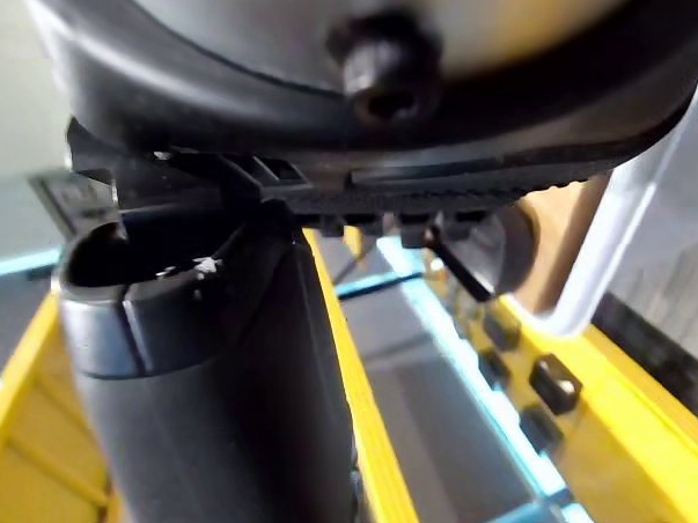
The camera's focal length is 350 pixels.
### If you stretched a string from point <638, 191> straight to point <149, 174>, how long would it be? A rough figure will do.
The distance is about 0.33 meters.

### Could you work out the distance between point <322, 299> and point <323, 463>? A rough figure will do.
Looks like 0.03 meters.

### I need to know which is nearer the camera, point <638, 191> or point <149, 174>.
point <149, 174>

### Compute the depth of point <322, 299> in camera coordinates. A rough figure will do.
About 0.08 meters from the camera.

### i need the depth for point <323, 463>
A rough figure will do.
Approximately 0.07 meters.

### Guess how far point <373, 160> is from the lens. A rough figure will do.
Its depth is about 0.06 meters.

